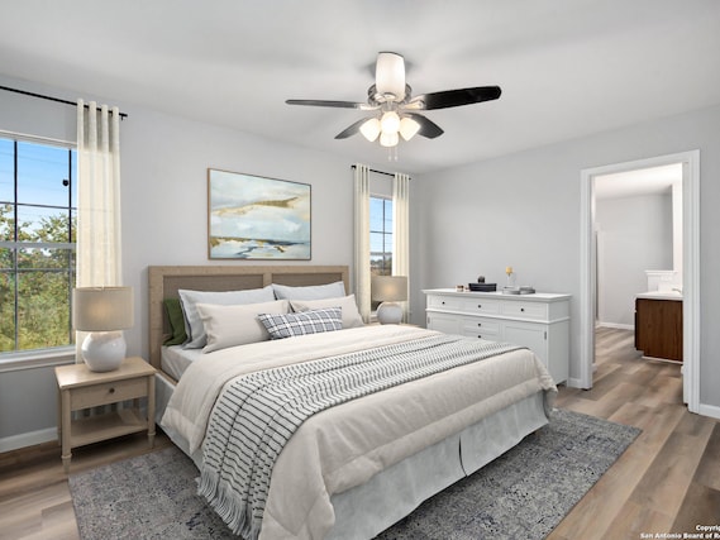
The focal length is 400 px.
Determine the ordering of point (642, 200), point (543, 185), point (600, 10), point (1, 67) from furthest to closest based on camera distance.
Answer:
1. point (642, 200)
2. point (543, 185)
3. point (1, 67)
4. point (600, 10)

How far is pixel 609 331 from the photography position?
7436 mm

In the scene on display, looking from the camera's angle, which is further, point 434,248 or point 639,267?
point 639,267

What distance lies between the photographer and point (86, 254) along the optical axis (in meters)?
2.85

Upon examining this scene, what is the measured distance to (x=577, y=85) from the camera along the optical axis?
2942mm

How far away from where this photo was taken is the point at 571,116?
3.58m

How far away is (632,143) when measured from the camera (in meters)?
3.85

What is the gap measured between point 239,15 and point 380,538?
2.71 m

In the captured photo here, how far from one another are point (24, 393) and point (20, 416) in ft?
0.52

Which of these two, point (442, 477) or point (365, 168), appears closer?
point (442, 477)

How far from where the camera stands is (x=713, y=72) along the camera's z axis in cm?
281

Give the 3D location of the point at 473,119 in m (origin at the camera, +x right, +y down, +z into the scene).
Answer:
(1.02, -1.35, 3.59)

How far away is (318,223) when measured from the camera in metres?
4.46

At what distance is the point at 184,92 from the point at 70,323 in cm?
198

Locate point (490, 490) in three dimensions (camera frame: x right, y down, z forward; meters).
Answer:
(0.73, 1.24, 2.26)

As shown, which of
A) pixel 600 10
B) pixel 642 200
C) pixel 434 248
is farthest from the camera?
pixel 642 200

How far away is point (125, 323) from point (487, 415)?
2.44 metres

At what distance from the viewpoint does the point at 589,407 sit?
3600 mm

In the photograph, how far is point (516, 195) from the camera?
471 centimetres

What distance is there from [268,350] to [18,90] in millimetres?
2529

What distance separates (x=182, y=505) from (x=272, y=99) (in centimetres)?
281

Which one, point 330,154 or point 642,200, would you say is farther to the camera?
point 642,200

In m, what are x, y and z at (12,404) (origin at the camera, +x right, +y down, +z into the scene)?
(-2.44, 0.94, 2.67)
